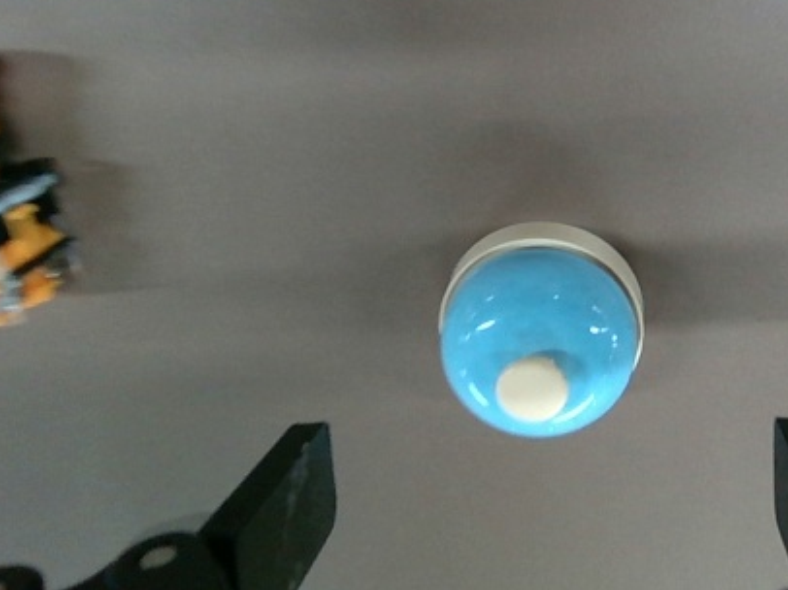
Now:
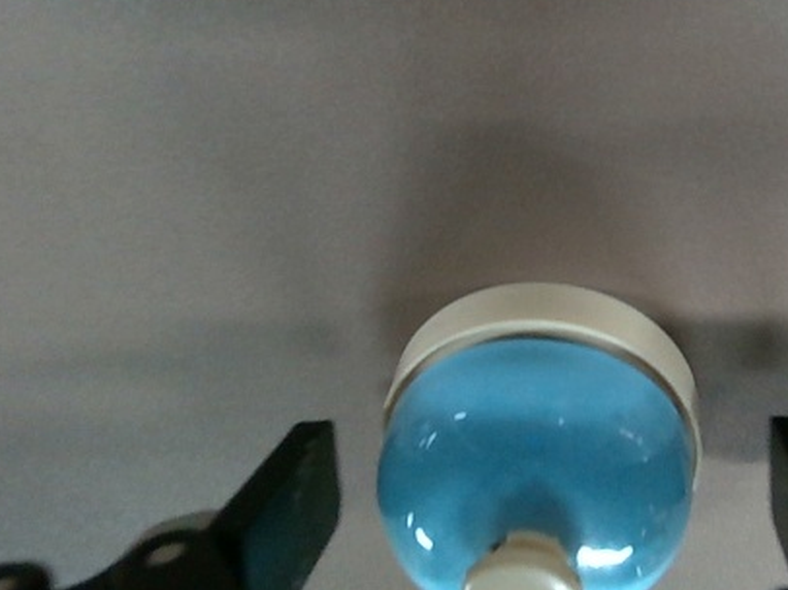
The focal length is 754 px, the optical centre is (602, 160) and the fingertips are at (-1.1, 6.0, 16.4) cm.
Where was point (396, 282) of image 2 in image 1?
[452, 224]
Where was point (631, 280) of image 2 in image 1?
[598, 219]
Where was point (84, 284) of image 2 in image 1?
[255, 230]
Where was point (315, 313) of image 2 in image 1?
[401, 245]
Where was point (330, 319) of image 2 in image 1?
[410, 249]
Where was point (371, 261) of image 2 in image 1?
[437, 209]
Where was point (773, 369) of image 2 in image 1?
[687, 277]
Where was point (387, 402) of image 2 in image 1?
[445, 296]
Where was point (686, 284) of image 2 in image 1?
[631, 221]
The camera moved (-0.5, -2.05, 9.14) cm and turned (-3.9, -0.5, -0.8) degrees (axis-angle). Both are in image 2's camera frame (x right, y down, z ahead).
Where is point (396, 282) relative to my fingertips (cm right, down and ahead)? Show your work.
Match in image 1: (452, 224)
Lens distortion: small
With the camera's turn undone = (452, 224) rotated by (3.9, 0.5, 0.8) degrees = (459, 170)
Shift in y = 170 - 282 = -112 px
Pixels from centre = 170 - 160 = 10 px
Depth = (focal length * move down - pixels from centre * move ahead) / shift = (754 * (-2.05) - 10 * 9.14) / (-112) = (-1545.7 - 91.4) / (-112) = -1637.1 / (-112) = 14.6 cm
Right of the camera = (x - centre x) * depth / focal length = (396 - 602) * 14.6 / 754 = -4.0 cm
Down from the camera = (y - centre y) * depth / focal length = (282 - 160) * 14.6 / 754 = 2.4 cm
Offset = (right, down, depth) - fingertips = (-4.0, 2.4, 14.6) - (-1.1, 6.0, 16.4) = (-2.9, -3.6, -1.8) cm
Between the fingers? no
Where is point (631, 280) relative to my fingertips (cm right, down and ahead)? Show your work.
Match in image 1: (598, 219)
Lens distortion: small
With the camera's turn undone = (598, 219) rotated by (3.9, 0.5, 0.8) degrees = (604, 168)
Shift in y = 168 - 280 = -112 px
Pixels from centre = 168 - 160 = 8 px
Depth = (focal length * move down - pixels from centre * move ahead) / shift = (754 * (-2.05) - 8 * 9.14) / (-112) = (-1545.7 - 73.12) / (-112) = -1618.82 / (-112) = 14.5 cm
Right of the camera = (x - centre x) * depth / focal length = (631 - 602) * 14.5 / 754 = 0.6 cm
Down from the camera = (y - centre y) * depth / focal length = (280 - 160) * 14.5 / 754 = 2.3 cm
Offset = (right, down, depth) - fingertips = (0.6, 2.3, 14.5) - (-1.1, 6.0, 16.4) = (1.7, -3.7, -1.9) cm
Between the fingers? no
